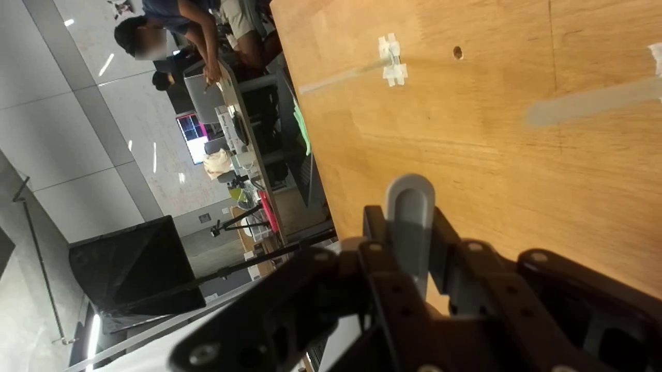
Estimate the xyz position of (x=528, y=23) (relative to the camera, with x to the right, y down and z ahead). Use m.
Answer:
(0.109, -0.092, 0.212)

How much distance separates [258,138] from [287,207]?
2.043 feet

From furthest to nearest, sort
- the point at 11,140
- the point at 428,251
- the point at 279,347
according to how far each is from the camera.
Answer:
1. the point at 11,140
2. the point at 428,251
3. the point at 279,347

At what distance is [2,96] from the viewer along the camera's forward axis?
149.39 inches

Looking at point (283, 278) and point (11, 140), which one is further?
point (11, 140)

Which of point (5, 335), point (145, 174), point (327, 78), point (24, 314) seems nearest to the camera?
point (327, 78)

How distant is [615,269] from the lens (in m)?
0.215

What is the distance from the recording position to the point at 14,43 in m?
3.744

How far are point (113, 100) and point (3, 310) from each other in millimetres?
2314

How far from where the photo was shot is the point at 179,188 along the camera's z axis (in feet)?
16.528

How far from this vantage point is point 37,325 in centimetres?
346.7

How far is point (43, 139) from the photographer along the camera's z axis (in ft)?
13.312

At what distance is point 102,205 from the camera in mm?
4546

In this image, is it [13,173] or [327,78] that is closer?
[327,78]

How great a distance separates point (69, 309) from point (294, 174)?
3030 millimetres

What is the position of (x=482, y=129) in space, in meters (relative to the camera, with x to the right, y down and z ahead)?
(0.110, -0.043, 0.278)

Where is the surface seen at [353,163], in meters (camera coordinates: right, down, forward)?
(0.031, -0.038, 0.578)

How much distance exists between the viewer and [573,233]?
0.768 feet

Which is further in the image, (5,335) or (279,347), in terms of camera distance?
(5,335)

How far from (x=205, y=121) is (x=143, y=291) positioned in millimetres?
2337

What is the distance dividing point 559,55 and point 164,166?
202.22 inches

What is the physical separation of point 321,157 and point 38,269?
427.9 cm

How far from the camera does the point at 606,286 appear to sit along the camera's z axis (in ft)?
0.349
